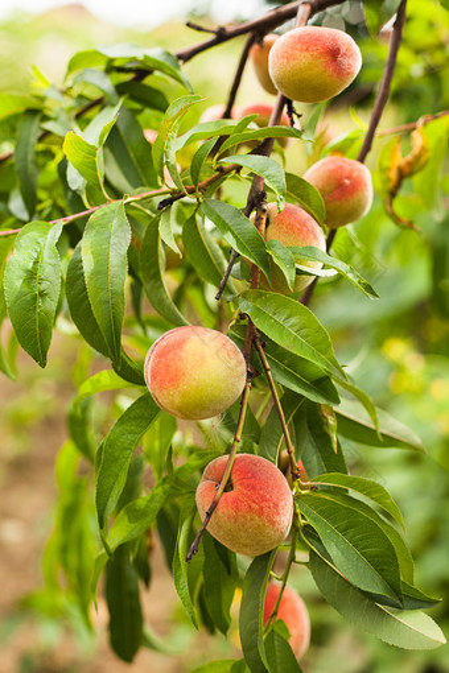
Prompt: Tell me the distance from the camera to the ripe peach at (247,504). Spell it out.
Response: Sixty-one centimetres

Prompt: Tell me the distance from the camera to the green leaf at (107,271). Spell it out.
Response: Sixty-three centimetres

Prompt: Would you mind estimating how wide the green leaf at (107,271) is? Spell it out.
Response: Three centimetres

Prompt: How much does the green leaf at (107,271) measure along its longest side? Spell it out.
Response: Ten centimetres

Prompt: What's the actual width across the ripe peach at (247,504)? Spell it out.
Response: Seven centimetres

